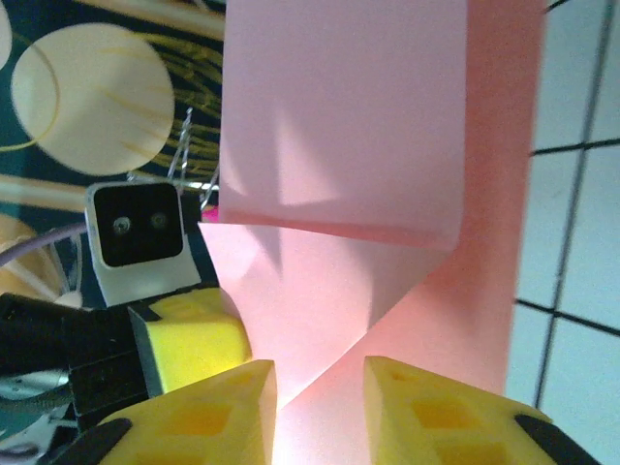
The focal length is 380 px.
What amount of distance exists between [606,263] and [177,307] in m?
0.219

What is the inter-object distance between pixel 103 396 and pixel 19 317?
9.1 cm

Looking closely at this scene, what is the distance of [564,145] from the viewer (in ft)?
0.772

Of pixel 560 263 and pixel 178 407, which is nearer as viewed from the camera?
pixel 178 407

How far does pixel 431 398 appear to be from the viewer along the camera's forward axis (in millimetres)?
70

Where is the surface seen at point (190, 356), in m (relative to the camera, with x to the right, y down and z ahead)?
(-0.042, 0.043, 0.135)

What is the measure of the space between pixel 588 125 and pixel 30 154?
0.758 meters

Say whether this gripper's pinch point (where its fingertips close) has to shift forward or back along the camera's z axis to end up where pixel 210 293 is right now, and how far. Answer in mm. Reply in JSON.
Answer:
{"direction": "forward", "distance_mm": 84}

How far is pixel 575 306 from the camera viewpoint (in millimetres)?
215

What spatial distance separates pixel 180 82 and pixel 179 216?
57.8cm

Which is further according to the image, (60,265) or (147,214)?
(60,265)

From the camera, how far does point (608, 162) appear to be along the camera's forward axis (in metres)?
0.208

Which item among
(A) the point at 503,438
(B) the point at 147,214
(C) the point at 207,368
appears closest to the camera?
(A) the point at 503,438

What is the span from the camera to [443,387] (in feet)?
0.236

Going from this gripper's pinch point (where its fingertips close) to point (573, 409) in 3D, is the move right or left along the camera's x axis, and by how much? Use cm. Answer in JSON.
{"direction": "right", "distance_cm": 14.4}

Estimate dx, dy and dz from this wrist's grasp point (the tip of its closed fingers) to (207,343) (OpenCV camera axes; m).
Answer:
(-0.038, 0.003, 0.042)

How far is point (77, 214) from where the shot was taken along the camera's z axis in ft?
2.184

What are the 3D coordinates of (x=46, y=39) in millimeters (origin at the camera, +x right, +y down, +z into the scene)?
(-433, -326, 625)

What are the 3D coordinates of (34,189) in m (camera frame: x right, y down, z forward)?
(-0.467, -0.080, 0.642)

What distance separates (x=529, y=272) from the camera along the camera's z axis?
9.77 inches

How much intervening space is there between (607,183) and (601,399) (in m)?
0.115

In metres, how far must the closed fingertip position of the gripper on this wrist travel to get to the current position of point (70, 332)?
0.133

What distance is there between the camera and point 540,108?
10.04 inches

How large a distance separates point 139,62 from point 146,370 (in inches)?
26.44

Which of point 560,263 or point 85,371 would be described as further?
point 560,263

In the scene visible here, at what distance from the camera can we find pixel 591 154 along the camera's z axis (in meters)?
0.218

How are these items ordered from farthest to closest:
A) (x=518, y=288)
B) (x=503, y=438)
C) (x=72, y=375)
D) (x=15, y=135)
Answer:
(x=15, y=135) → (x=518, y=288) → (x=72, y=375) → (x=503, y=438)
